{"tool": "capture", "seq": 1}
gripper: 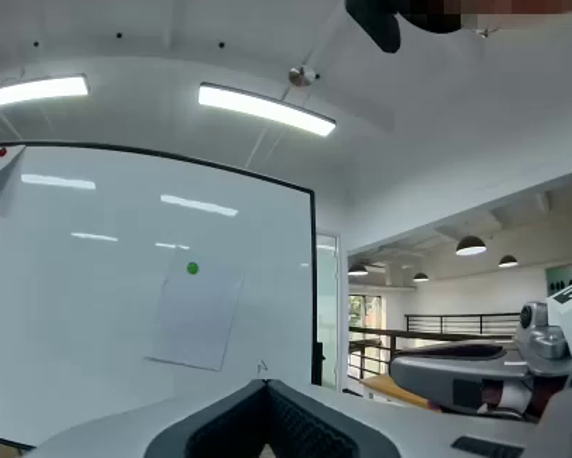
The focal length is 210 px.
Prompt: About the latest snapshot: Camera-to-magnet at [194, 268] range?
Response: 53.8 cm

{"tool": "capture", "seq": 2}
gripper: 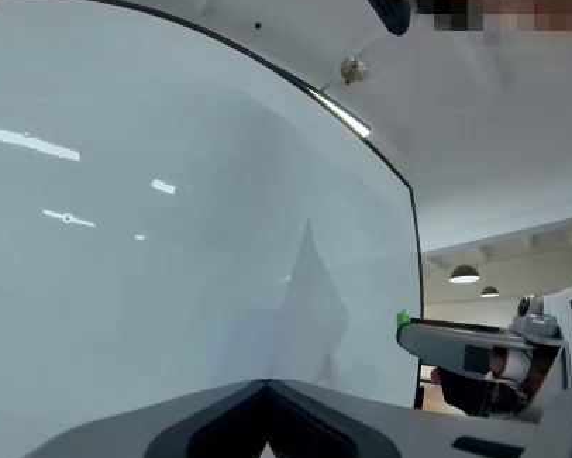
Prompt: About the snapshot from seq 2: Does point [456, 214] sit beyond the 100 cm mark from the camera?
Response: yes

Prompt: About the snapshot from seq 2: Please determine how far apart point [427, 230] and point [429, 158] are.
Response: 93.8 cm

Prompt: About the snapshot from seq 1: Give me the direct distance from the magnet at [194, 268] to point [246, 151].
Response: 270.3 cm

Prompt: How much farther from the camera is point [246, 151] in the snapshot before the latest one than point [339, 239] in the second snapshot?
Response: 262.6 cm

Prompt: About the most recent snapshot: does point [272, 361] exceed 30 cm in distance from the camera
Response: no

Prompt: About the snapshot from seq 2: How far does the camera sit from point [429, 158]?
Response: 253.0 cm

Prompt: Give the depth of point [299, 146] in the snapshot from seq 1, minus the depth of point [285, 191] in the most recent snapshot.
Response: 266.6 cm

